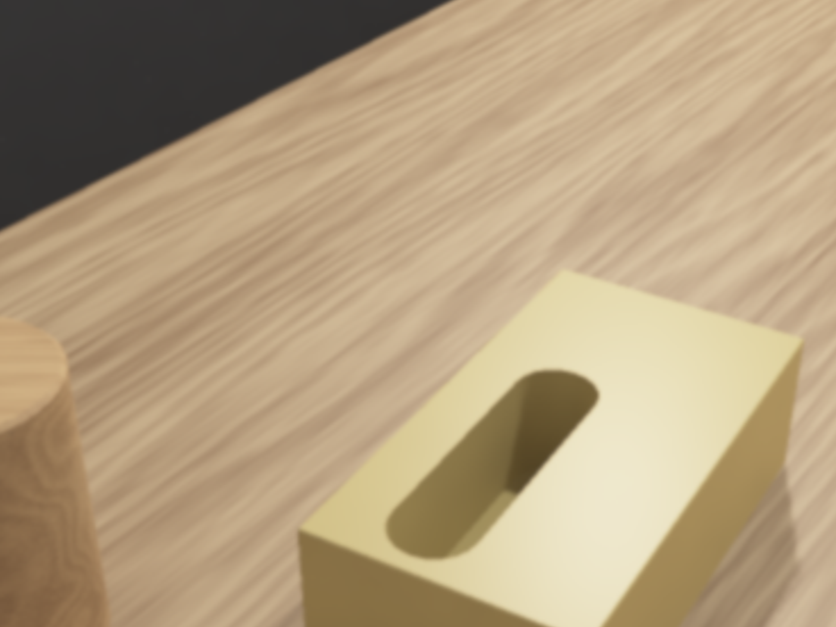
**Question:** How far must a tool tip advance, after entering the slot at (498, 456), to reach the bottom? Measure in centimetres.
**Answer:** 3.8

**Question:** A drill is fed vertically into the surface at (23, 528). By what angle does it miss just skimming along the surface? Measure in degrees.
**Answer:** 0

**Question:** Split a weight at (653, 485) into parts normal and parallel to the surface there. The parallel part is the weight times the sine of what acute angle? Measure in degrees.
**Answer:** 0

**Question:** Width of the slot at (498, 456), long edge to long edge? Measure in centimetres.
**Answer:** 2.6

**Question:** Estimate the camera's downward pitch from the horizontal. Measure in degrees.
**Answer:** 32

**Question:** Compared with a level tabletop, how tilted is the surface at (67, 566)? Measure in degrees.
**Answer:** 90

